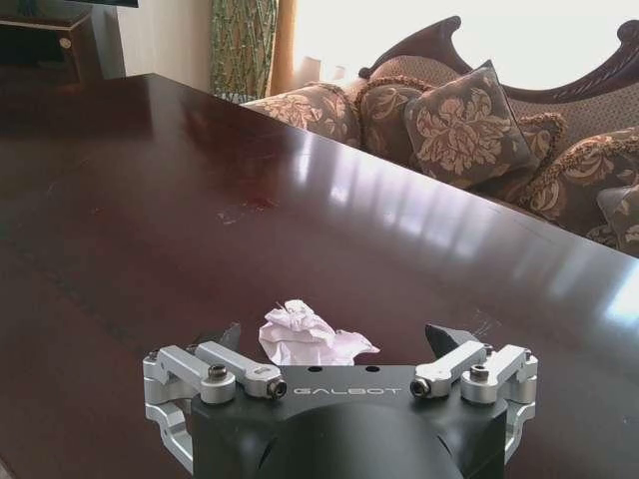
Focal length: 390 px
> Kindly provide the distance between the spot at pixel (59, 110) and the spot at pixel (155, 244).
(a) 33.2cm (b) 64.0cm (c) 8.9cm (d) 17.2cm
(a) 33.2cm
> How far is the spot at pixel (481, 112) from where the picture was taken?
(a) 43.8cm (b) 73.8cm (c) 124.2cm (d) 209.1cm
(c) 124.2cm
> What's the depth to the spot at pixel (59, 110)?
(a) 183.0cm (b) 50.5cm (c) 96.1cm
(b) 50.5cm
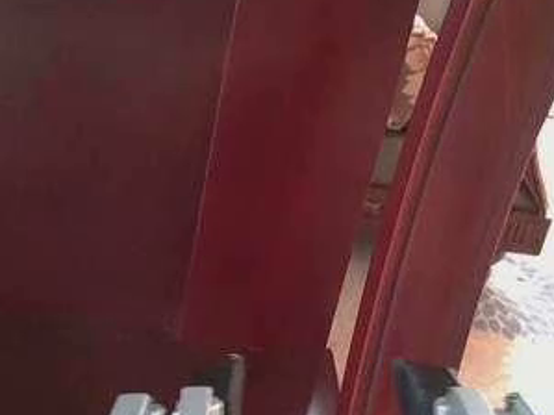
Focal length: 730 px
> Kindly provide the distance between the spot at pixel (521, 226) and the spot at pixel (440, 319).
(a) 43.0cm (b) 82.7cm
(b) 82.7cm
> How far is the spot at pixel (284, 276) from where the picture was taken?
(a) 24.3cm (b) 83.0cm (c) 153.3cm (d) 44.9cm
(b) 83.0cm
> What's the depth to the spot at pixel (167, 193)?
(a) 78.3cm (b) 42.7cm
(a) 78.3cm
